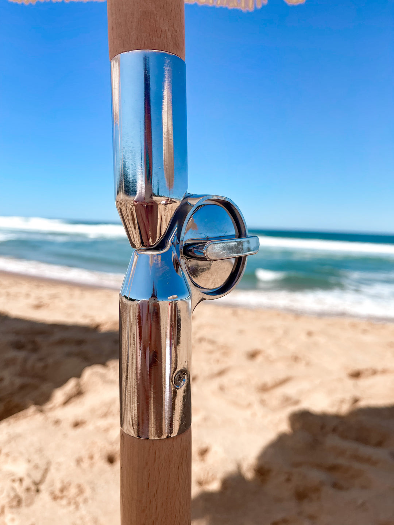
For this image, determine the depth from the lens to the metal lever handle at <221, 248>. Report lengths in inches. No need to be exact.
about 9 inches

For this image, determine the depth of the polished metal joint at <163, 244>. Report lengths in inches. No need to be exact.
about 8 inches

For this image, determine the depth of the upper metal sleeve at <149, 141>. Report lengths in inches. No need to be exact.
about 8 inches

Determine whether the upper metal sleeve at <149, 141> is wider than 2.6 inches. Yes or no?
no

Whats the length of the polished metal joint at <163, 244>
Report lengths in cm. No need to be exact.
about 18 centimeters

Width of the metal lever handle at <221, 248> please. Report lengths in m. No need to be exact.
about 0.01 meters

